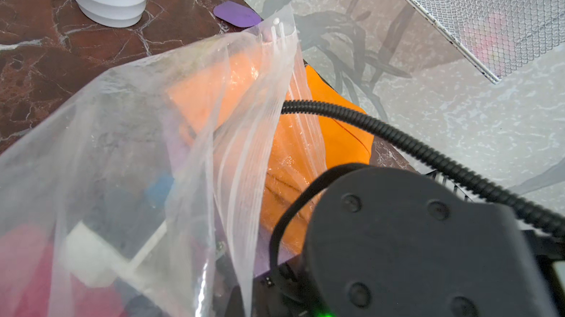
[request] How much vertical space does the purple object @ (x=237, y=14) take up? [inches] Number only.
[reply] 0.7
